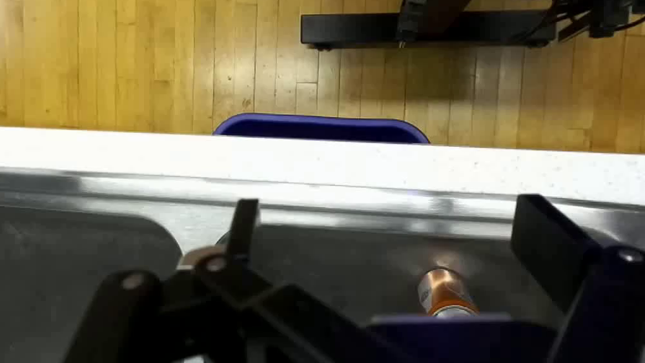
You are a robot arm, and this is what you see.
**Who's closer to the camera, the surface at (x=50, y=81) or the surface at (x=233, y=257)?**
the surface at (x=233, y=257)

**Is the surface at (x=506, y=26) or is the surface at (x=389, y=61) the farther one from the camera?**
the surface at (x=389, y=61)

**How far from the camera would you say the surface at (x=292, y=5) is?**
1283 mm

